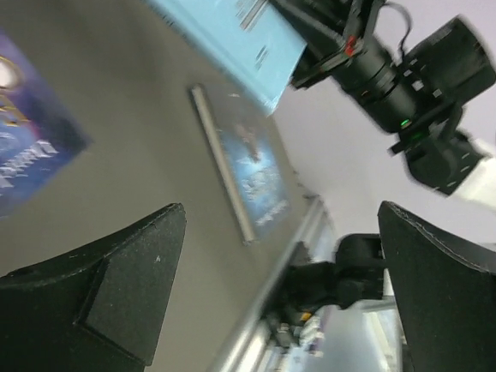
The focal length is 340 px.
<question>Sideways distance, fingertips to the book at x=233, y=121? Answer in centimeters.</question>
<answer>left: 6.8 cm</answer>
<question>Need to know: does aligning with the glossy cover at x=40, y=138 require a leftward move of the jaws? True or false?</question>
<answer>true</answer>
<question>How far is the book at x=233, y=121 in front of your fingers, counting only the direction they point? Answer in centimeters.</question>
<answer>27.7 cm</answer>
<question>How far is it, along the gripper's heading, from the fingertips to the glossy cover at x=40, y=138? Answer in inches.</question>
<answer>2.9 in</answer>
